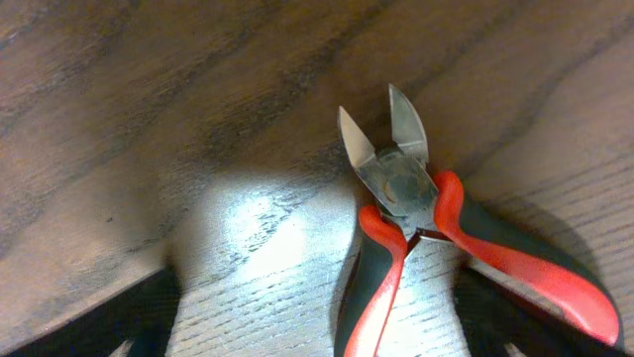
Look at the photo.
To aim the arm at the pliers located at x=423, y=207, jog it 2.5 cm right and 3.5 cm up.
Relative to the camera, the pliers located at x=423, y=207 sits at a depth of 7.2 cm.
